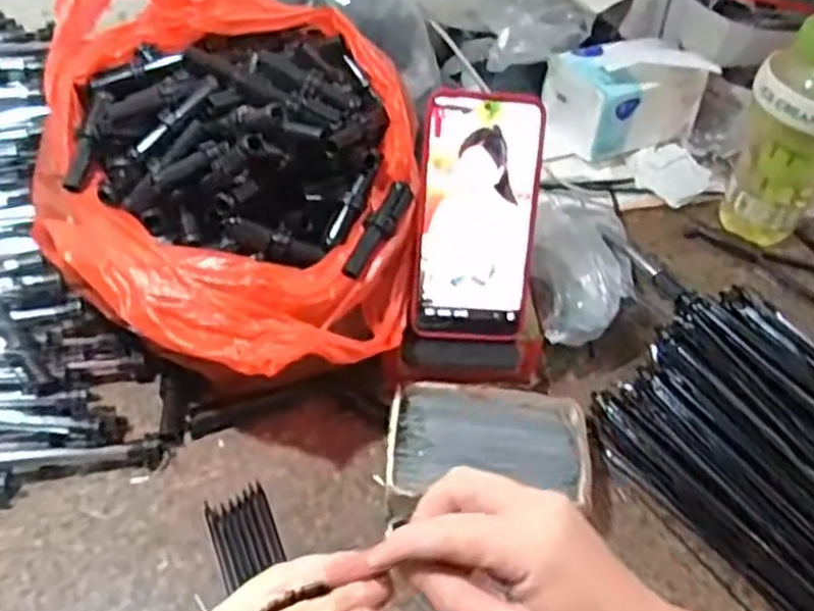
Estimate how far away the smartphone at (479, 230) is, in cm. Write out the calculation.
Edges: (488, 92), (470, 340)
Physical span across the view ≈ 16.3 cm
Apparent span = √((488 - 470)² + (340 - 92)²) = 249 px
Focal length ≈ 750 px
Distance from the camera = focal length × physical span / apparent span = 750 × 16.3 / 249 = 49.1 cm
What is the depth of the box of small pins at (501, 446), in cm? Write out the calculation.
Edges: (386, 451), (589, 444)
Physical span across the view ≈ 13.6 cm
Apparent span = √((589 - 386)² + (451 - 444)²) = 203 px
Distance from the camera = focal length × physical span / apparent span = 750 × 13.6 / 203 = 50.2 cm
